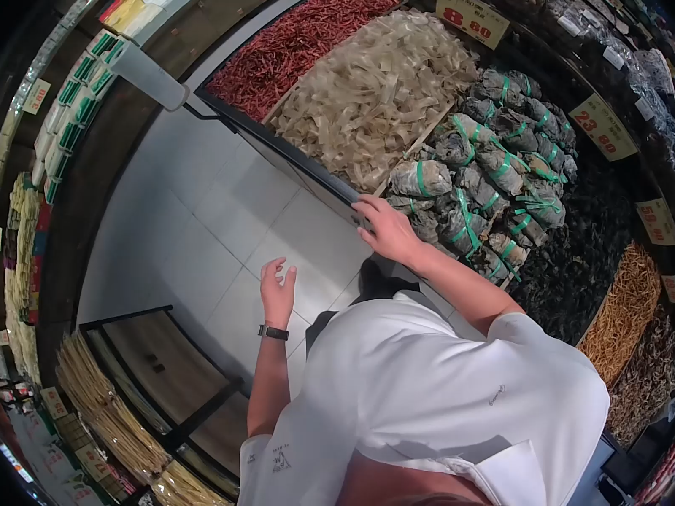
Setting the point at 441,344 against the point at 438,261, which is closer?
the point at 441,344

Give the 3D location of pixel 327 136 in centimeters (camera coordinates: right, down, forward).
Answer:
(-2.7, -29.4, 61.2)

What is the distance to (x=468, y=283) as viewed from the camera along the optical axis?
39.0 centimetres

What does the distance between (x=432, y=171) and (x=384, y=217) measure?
16.8 cm

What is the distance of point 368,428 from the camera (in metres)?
0.199

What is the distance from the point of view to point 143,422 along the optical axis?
0.806m

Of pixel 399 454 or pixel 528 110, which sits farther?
pixel 528 110

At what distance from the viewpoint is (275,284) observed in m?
0.529

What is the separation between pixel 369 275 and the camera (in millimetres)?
1549

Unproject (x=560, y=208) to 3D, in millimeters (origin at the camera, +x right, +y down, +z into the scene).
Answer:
(503, -105, 420)

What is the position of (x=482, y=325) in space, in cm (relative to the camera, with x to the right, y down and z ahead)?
(27.3, 13.6, 41.9)

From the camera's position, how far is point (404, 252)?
0.458 m

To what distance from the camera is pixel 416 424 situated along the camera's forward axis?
180 millimetres

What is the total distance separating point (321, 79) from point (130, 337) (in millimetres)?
1733

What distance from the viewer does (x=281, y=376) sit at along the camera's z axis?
0.467 metres

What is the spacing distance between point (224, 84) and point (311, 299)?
1.221m

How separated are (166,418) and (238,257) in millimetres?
1132

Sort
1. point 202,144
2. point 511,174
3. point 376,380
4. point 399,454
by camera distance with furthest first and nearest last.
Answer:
point 202,144
point 511,174
point 376,380
point 399,454

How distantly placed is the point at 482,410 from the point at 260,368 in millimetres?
417

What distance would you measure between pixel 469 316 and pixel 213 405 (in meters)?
1.539

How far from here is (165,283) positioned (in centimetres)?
172.6

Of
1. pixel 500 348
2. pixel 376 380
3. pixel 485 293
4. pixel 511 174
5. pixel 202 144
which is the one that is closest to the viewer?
pixel 500 348

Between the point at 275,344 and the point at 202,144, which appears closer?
the point at 275,344
